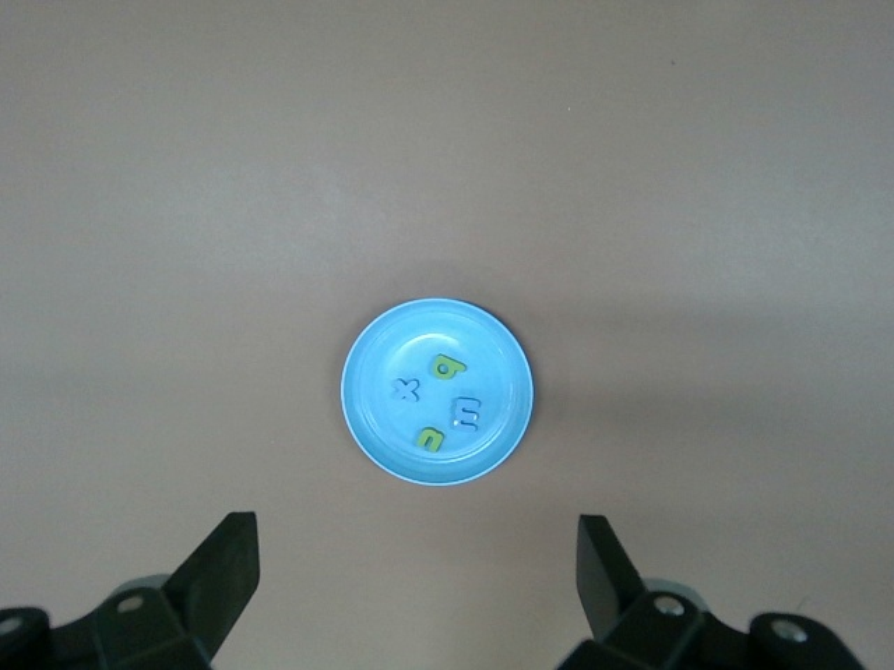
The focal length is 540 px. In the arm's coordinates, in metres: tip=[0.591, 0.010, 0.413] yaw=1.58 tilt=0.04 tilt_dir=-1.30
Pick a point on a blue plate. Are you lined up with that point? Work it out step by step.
Blue plate: pixel (369, 360)
Going straight down, the gripper lands at: (457, 361)
Gap right in the picture ≈ -0.092 m
Gap up in the picture ≈ 0.003 m
Picture right, in the arm's axes = (cos(yaw), sin(yaw)) = (cos(1.58), sin(1.58)) = (-0.009, 1.000)
Picture up, in the arm's axes = (-sin(yaw), cos(yaw)) = (-1.000, -0.009)
Move = gap right · picture right + gap up · picture up = -0.092 · (-0.009, 1.000) + 0.003 · (-1.000, -0.009) = (-0.002, -0.092) m
New position = tip + move = (0.591, 0.010) + (-0.002, -0.092) = (0.589, -0.082) m
Length of the move = √((-0.002)² + (-0.092)²) = 0.092 m
Lined up (within 0.02 m)? 0.092 ≥ 0.02, so no
